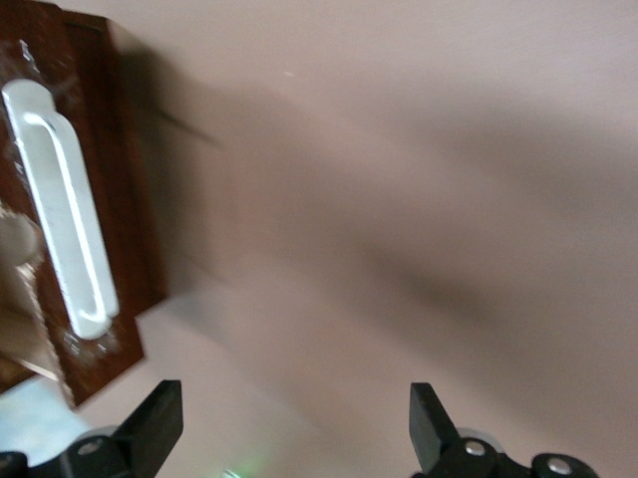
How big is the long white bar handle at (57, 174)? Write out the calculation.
Actual span: about 22.6 cm
Edges: (28, 80), (105, 332)
Span in pixels = sqrt((105 - 28)^2 + (332 - 80)^2) = 264 px
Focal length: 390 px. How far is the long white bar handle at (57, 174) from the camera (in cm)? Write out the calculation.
Depth = focal length * actual span / span in pixels = 390 * 22.6 / 264 = 33.4 cm
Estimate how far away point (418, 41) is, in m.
0.282
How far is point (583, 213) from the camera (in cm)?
27.6
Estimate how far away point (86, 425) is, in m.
0.906
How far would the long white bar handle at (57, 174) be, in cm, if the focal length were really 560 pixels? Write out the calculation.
Depth = focal length * actual span / span in pixels = 560 * 22.6 / 264 = 47.9 cm
